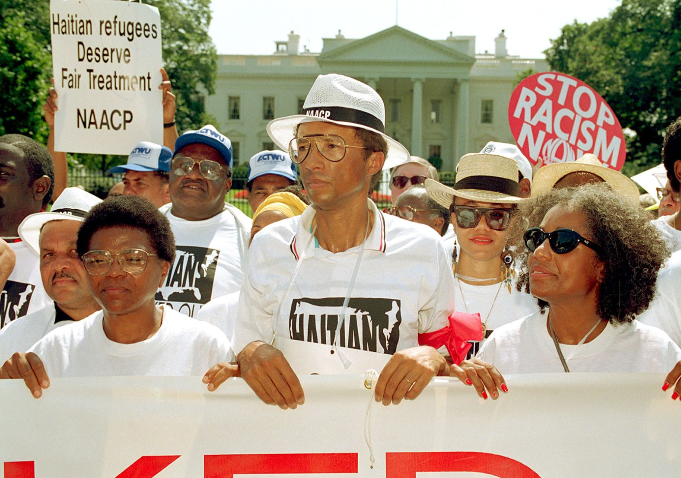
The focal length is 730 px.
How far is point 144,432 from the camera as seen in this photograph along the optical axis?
8.53ft

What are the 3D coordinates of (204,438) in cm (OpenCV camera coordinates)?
(-48, 71, 260)

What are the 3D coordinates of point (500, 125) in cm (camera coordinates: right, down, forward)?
(1420, -1010, 6512)

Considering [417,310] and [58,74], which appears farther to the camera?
[58,74]

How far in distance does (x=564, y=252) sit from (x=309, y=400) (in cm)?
105

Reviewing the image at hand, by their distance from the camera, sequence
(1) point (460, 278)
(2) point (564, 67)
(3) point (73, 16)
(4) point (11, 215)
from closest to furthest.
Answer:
(1) point (460, 278)
(4) point (11, 215)
(3) point (73, 16)
(2) point (564, 67)

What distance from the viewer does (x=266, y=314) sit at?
2.82 meters

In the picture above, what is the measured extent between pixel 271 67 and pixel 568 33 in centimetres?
3099

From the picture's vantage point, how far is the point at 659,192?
21.6 feet

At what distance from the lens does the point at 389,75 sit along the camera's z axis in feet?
205

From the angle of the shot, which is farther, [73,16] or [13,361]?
[73,16]

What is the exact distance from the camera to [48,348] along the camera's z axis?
2.74 metres

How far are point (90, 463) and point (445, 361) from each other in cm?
129

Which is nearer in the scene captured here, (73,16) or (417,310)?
(417,310)

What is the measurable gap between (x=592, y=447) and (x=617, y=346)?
367 millimetres

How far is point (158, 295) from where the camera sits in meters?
4.18

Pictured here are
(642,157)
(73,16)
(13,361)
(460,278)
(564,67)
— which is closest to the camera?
(13,361)

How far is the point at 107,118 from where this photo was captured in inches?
211

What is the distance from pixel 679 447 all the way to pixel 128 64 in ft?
14.5

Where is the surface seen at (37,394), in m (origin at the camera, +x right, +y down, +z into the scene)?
(-1.04, 0.53, 2.52)

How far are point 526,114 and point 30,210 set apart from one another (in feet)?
12.3

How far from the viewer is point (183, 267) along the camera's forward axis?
4227mm

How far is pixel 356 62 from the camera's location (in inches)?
2437
